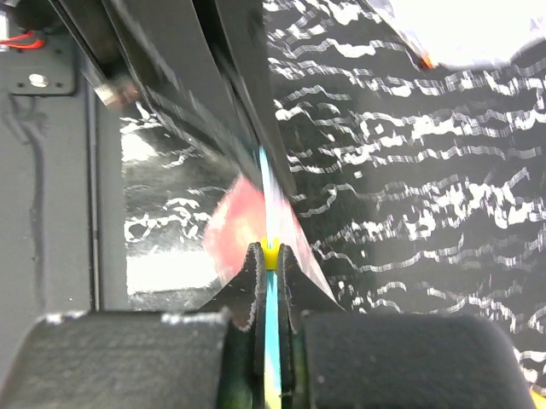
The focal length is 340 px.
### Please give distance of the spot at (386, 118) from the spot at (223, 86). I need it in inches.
14.7 inches

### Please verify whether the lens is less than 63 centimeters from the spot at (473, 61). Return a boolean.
true

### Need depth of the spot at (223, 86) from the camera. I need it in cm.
12.1 centimeters

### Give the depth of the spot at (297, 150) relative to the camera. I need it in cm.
42.5 centimeters

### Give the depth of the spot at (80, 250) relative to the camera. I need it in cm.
38.0 centimeters

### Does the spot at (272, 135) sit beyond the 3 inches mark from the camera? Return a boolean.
true

